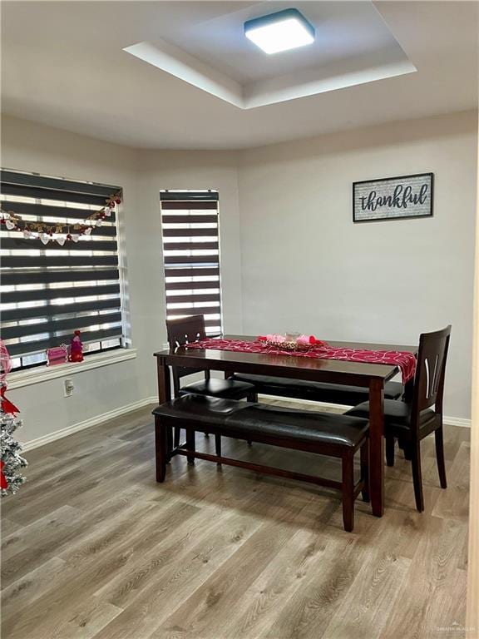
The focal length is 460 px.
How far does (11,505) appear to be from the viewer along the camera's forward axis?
8.60 feet

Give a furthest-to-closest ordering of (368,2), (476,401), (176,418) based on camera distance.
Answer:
1. (176,418)
2. (368,2)
3. (476,401)

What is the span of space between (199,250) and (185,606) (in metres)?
3.28

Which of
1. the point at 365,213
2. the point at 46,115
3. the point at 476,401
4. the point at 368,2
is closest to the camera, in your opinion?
the point at 476,401

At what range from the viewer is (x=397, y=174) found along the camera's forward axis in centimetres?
381

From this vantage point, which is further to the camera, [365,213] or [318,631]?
[365,213]

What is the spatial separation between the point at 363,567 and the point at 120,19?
8.74ft

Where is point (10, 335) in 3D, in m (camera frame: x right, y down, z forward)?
(-1.71, 0.12, 3.43)

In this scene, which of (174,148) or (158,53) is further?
(174,148)

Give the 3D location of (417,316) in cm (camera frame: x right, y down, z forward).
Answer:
(150, -2, 384)

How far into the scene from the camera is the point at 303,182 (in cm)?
425

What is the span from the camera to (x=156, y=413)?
2.84 metres

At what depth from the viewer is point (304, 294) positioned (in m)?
4.37

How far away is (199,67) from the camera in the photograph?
2.89 meters

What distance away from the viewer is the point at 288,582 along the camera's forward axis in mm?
1941

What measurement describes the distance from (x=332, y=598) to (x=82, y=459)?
2.04m

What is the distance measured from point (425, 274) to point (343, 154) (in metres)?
1.27

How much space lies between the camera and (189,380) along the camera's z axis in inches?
183

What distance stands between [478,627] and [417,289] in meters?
3.12

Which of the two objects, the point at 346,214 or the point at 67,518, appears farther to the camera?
the point at 346,214

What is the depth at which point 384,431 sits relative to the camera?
2.49m

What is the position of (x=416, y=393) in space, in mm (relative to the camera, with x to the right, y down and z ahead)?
(910, 383, 2357)

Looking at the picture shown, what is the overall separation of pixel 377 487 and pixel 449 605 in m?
0.66
